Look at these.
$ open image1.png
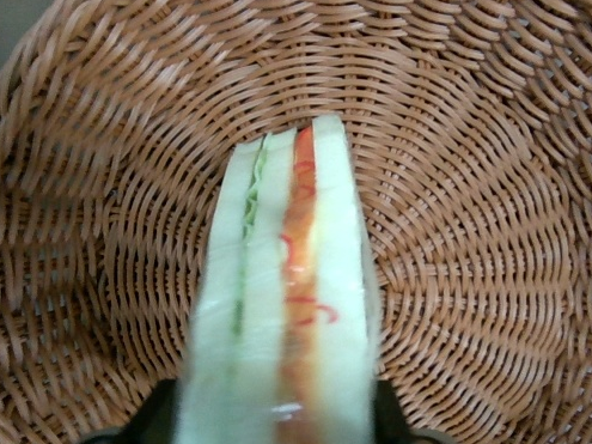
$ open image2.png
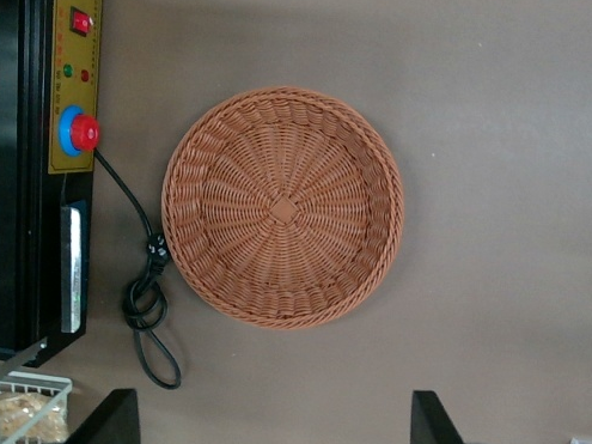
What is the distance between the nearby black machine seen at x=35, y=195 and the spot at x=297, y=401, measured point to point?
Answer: about 43cm
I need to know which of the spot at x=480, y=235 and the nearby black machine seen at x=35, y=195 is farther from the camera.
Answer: the spot at x=480, y=235
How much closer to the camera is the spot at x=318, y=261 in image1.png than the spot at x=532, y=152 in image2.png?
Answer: 43cm
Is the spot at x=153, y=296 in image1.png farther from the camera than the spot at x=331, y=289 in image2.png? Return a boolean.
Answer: false
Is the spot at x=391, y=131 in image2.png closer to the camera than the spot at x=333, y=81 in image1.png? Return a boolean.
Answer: false
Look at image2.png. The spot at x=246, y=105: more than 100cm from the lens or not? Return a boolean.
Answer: false
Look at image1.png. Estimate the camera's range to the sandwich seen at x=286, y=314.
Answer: about 14cm
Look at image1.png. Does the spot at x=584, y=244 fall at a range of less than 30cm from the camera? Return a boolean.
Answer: true
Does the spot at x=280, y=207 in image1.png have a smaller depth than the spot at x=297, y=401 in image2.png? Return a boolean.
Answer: true
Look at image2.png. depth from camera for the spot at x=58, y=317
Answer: about 56cm
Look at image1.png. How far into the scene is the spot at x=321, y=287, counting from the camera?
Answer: about 15cm
